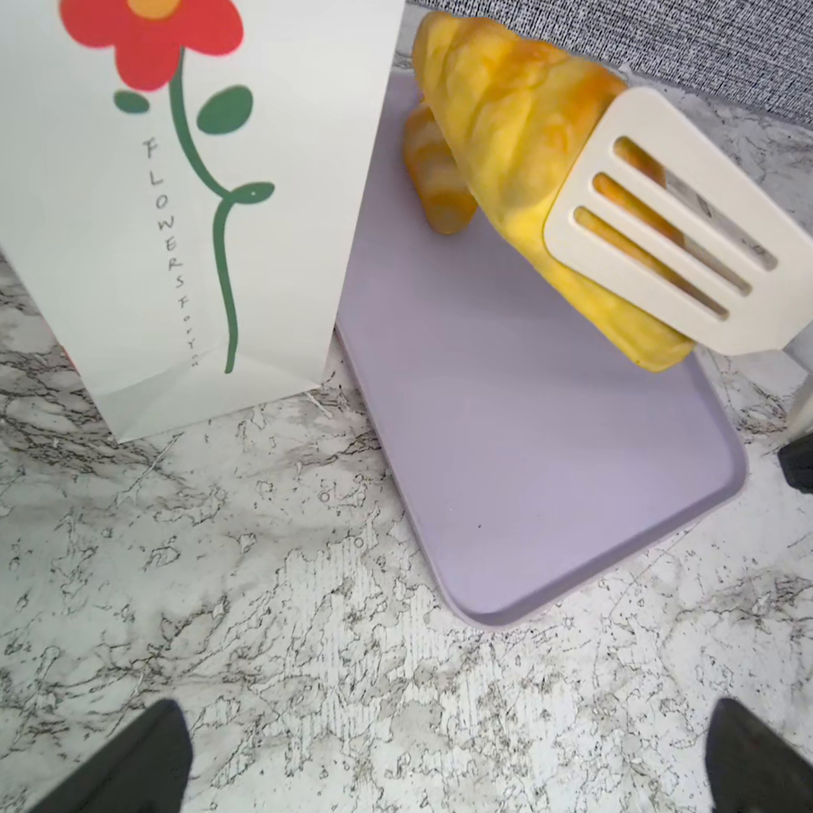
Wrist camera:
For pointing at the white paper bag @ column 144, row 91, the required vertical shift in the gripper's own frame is up.
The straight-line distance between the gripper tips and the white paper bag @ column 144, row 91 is 15.3 centimetres.
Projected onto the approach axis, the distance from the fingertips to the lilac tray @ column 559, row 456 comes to 24.9 centimetres.
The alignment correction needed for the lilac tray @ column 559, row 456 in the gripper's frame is 8.2 centimetres right and 9.0 centimetres down.
